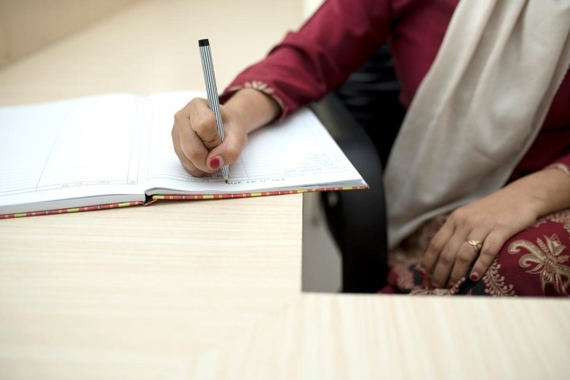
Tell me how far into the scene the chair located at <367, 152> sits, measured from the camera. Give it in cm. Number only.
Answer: 91
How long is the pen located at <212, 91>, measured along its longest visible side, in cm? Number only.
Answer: 13
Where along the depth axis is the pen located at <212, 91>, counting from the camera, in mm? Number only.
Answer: 749
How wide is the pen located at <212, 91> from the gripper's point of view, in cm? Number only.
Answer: 1
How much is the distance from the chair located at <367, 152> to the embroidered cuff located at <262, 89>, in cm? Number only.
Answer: 14
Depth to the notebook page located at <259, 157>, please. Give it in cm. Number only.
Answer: 83
